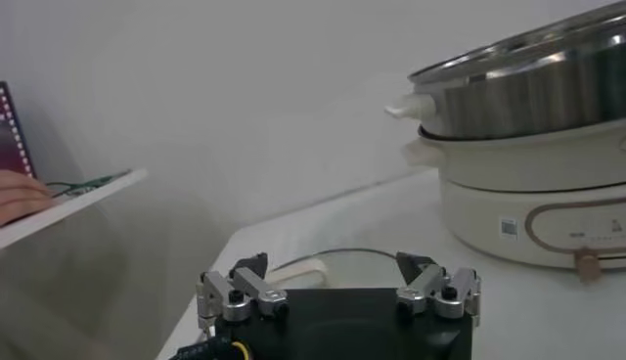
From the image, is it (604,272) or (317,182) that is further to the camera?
(317,182)

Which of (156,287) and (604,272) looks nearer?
(604,272)

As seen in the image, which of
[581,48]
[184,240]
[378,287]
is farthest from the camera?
[184,240]

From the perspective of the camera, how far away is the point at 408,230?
1.618 ft

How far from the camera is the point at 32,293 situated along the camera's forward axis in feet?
2.846

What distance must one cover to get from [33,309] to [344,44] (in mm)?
1076

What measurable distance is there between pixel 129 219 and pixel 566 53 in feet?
2.849

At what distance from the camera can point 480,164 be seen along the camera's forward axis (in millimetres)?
326

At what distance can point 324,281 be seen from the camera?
1.163ft

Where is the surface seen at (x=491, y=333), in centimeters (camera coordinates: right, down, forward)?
(15.3, 13.1, 27.8)

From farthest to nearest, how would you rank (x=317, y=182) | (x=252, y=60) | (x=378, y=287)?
(x=317, y=182) → (x=252, y=60) → (x=378, y=287)

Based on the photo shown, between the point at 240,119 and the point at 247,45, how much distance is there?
152 mm

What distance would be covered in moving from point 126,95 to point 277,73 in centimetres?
33.6

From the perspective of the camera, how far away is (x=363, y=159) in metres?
0.713

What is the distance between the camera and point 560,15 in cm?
60.9

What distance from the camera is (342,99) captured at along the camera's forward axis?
2.216 ft

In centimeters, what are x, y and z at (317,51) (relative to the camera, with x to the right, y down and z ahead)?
(0.3, -26.6, 65.0)

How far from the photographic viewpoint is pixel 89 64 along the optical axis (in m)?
0.680

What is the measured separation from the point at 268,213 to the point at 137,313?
0.482 meters

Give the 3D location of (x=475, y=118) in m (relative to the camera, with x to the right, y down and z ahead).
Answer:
(0.155, -0.062, 0.310)

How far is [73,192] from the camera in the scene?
536 mm

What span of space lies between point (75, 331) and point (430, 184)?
1030mm

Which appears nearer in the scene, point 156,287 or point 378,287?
point 378,287
